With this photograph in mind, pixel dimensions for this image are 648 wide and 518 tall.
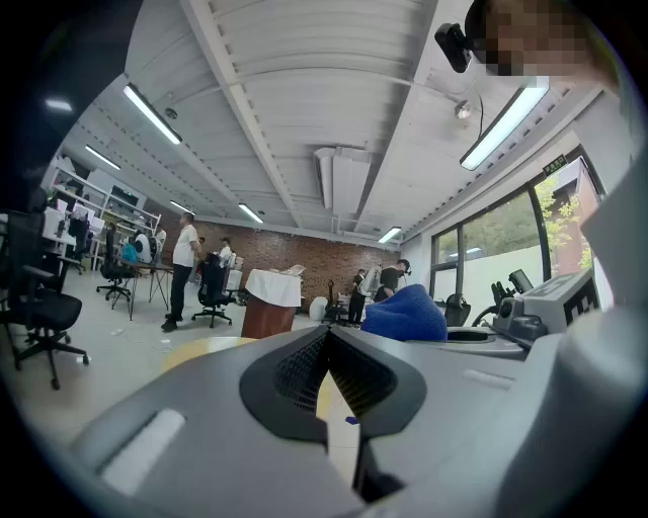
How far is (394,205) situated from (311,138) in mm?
2138

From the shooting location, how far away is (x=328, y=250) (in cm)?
474.4

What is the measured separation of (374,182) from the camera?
2250 mm

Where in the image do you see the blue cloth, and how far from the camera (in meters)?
(405, 314), 0.129 meters

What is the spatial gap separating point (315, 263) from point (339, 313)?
1659 mm

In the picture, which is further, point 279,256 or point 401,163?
point 279,256

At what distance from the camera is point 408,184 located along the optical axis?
2.294m

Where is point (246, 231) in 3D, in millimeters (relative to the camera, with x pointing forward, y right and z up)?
(4829, -2737, 797)

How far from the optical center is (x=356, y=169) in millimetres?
1852

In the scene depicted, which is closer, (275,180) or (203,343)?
(203,343)

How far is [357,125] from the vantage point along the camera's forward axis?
1.486 m

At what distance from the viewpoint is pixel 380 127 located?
145.1 cm

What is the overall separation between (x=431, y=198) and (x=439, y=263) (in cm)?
151.1

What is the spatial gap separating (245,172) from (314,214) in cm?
198.4

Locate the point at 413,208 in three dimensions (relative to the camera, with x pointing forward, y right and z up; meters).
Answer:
(2.961, 1.856, 0.981)

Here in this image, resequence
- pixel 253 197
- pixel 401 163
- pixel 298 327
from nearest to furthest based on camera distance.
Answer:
pixel 401 163, pixel 298 327, pixel 253 197

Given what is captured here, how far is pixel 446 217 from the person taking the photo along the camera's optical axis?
2.585 meters

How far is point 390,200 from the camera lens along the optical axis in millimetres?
2895
